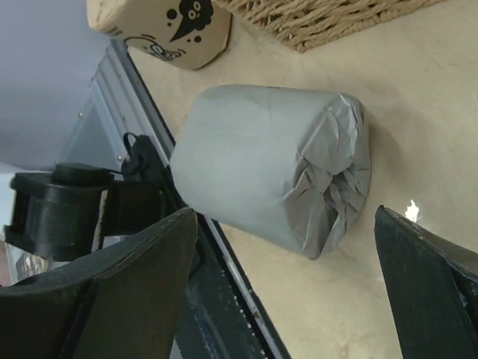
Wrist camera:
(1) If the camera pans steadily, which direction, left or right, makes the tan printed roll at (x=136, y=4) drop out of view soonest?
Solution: right
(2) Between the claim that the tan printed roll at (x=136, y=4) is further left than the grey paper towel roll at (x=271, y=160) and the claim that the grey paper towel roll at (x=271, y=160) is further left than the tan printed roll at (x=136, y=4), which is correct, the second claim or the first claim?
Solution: the first claim
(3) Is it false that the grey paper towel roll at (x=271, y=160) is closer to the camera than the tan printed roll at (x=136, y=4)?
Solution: no
